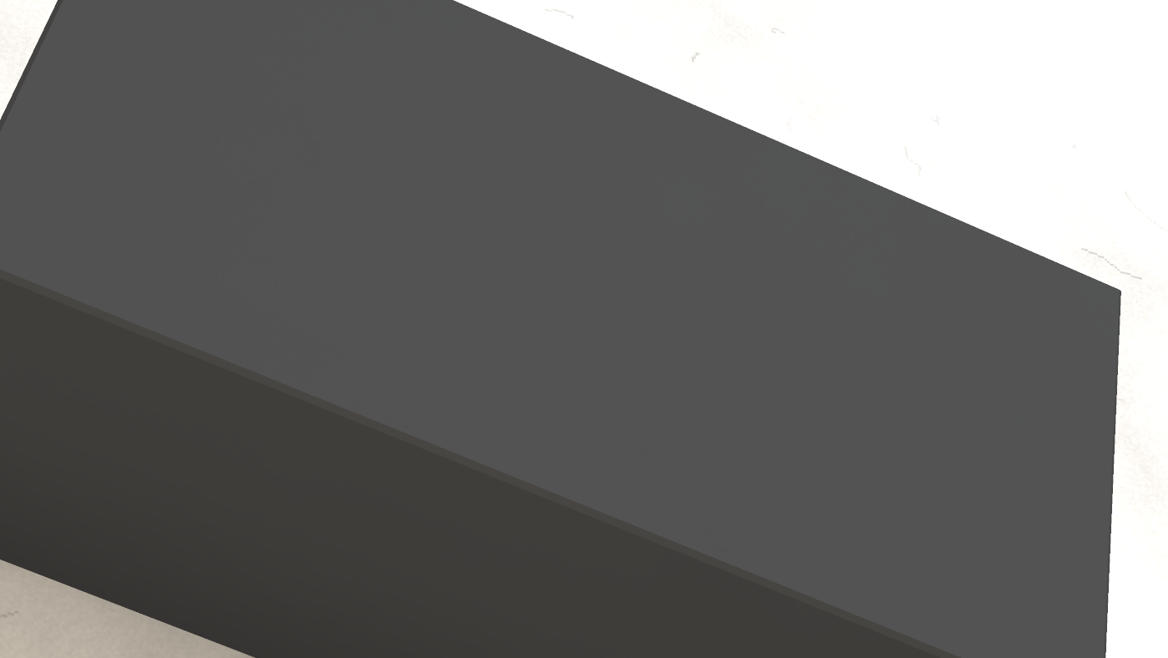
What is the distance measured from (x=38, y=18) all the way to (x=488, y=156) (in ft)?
0.37

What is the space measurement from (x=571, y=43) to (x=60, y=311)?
0.19 m

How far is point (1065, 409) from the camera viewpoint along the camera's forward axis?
1.440 ft

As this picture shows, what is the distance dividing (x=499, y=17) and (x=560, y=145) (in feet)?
0.38

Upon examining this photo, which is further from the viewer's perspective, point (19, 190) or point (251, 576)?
point (251, 576)

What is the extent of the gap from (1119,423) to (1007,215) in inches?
2.09

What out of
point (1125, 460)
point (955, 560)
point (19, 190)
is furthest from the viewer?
point (1125, 460)

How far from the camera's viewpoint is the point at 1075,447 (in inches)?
17.10

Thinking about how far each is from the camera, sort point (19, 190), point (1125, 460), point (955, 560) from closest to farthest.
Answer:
1. point (19, 190)
2. point (955, 560)
3. point (1125, 460)

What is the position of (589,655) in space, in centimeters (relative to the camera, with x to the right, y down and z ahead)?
(0.1, 4.9, 41.0)

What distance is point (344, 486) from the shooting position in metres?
0.39

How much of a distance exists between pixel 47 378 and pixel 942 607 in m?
0.13

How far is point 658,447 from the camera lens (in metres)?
0.40

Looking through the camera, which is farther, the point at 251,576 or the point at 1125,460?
the point at 1125,460

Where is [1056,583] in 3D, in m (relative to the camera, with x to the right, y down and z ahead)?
(0.072, 0.039, 0.414)

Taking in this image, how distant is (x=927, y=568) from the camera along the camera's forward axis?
0.41m

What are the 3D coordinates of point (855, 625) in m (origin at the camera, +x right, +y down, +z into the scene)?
(0.039, 0.043, 0.394)

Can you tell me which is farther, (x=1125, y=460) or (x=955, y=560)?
(x=1125, y=460)

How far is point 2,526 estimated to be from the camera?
1.350 feet

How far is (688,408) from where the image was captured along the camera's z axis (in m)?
0.41

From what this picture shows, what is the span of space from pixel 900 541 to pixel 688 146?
0.08 meters

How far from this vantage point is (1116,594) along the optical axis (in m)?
0.51

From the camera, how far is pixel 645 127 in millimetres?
441
